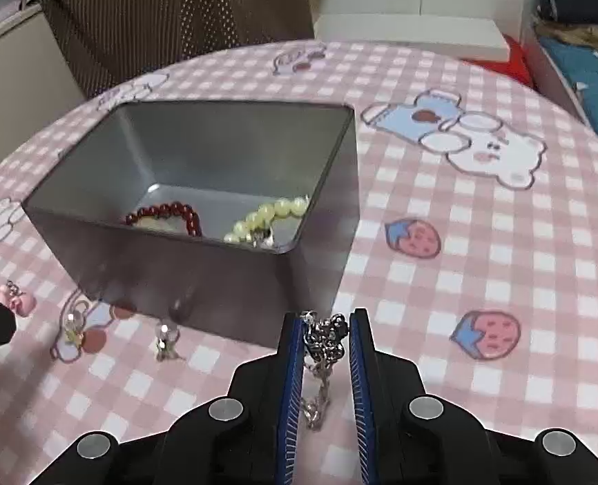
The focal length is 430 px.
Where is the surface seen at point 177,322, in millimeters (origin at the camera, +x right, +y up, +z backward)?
(-60, -39, -202)

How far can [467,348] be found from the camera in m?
0.173

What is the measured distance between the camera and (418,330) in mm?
183

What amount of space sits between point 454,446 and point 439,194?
0.640 ft

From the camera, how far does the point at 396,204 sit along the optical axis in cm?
24.0

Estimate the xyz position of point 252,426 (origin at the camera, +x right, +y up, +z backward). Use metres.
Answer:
(-0.009, -0.035, -0.076)

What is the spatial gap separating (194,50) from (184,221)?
683 millimetres

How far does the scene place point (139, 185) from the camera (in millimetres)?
266

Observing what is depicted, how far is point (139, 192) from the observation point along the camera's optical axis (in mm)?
268

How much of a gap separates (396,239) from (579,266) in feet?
0.334

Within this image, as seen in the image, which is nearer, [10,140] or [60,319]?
[60,319]

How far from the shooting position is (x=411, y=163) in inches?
10.36

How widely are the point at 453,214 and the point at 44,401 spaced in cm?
24.2

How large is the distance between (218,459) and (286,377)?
2.6cm

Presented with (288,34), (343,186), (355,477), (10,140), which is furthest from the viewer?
(288,34)

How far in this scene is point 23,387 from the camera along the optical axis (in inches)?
7.24

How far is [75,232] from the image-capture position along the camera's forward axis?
17.0 centimetres

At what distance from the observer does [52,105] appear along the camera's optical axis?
889 millimetres

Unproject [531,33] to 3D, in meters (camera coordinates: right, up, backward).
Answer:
(0.775, 0.701, -1.154)

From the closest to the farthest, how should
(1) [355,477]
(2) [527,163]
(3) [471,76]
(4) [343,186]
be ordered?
(1) [355,477] < (4) [343,186] < (2) [527,163] < (3) [471,76]

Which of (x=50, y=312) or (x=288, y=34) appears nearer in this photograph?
(x=50, y=312)

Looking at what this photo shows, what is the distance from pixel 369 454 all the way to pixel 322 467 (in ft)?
0.290

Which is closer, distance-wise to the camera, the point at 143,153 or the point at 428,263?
the point at 428,263
